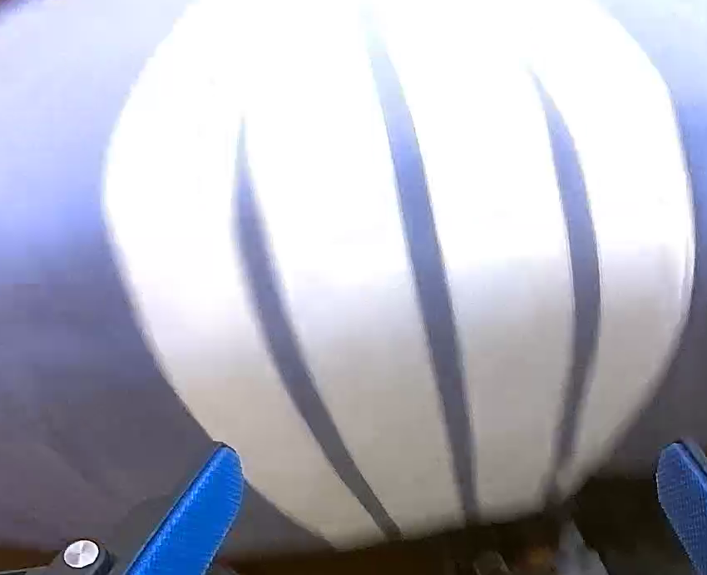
How far are the spot at column 528, row 283 and the spot at column 541, row 119 from each other, in centimetres? 5.9
Depth reading at the spot at column 294, row 433, in centimetres? 20.5
which one is more distant the spot at column 704, row 0 or the spot at column 38, row 346 spot at column 704, row 0
the spot at column 131, row 66 or the spot at column 528, row 283 nearer to camera spot at column 528, row 283
Depth of the spot at column 185, row 416 from the viewer, in centimetres? 19.4
How far does the spot at column 541, row 119 lie from the point of view of this shot, in centimetres? 16.5
